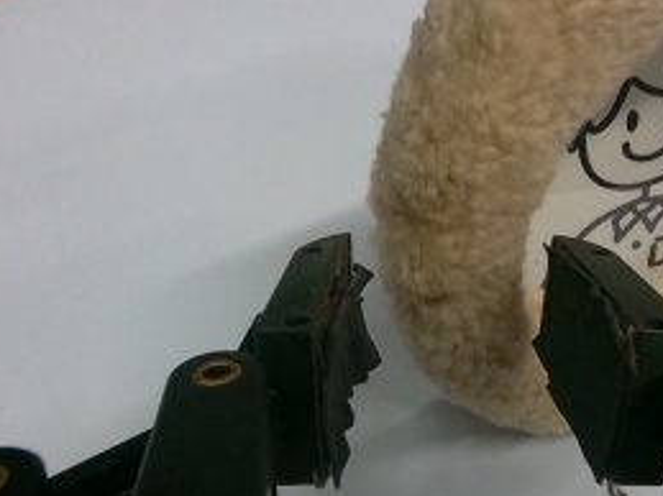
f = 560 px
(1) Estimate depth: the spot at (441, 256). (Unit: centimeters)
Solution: 8.7
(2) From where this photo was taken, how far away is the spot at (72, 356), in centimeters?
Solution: 16.8
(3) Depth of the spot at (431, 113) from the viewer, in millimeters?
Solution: 82
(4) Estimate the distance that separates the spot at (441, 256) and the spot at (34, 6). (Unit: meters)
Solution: 0.292
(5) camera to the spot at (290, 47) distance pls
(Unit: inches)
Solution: 10.5
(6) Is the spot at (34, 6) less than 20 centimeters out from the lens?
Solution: No.
